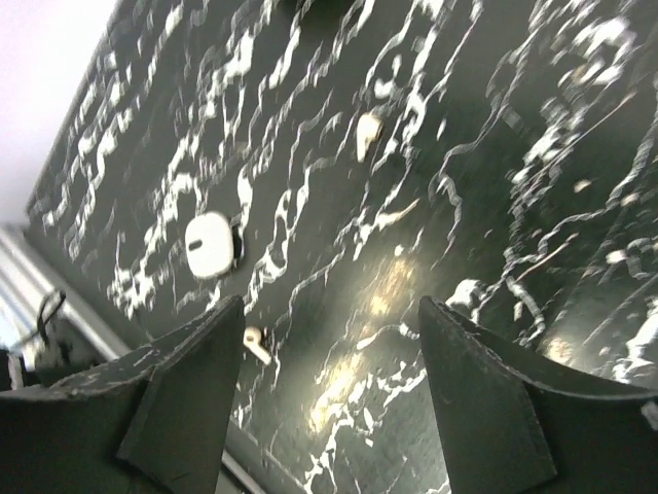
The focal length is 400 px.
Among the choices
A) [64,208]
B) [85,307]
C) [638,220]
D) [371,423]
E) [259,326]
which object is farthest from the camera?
[64,208]

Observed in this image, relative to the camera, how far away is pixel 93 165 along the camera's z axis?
1.567ft

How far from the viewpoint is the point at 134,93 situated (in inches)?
18.15

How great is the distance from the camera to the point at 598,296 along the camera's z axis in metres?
0.242

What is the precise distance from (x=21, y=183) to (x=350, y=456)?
1.858ft

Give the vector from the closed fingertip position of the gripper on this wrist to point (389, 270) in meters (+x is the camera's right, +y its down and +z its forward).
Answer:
(0.044, -0.005, 0.153)

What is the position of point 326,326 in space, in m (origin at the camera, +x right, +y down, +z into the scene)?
(-0.005, 0.059, 0.319)

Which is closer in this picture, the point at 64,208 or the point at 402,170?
the point at 402,170

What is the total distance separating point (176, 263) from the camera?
1.303 ft

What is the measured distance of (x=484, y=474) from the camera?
3.23 inches

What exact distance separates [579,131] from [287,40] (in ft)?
0.858

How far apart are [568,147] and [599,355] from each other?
13.2 centimetres

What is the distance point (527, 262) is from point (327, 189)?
0.529 ft

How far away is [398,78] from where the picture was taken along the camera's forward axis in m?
0.319

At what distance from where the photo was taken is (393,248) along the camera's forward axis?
30.3 cm

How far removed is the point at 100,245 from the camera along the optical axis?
1.485 feet

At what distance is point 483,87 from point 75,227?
466mm

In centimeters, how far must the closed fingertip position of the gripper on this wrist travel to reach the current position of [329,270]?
17.4

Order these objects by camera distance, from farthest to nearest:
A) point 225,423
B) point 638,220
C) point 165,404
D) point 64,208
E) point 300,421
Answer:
point 64,208 → point 300,421 → point 638,220 → point 225,423 → point 165,404

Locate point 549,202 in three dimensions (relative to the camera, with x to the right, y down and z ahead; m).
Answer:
(0.141, -0.032, 0.261)

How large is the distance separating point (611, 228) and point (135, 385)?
0.271 meters

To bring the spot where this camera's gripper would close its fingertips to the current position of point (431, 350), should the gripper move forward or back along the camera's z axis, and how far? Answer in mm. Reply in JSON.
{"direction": "back", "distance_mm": 22}

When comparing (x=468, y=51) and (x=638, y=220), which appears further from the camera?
(x=468, y=51)

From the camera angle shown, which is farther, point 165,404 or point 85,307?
point 85,307

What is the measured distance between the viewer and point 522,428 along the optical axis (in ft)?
0.212

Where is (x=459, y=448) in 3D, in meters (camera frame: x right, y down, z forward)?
(0.031, 0.049, 0.099)

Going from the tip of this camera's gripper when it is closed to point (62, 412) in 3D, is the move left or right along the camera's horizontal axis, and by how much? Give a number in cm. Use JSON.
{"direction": "left", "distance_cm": 3.3}
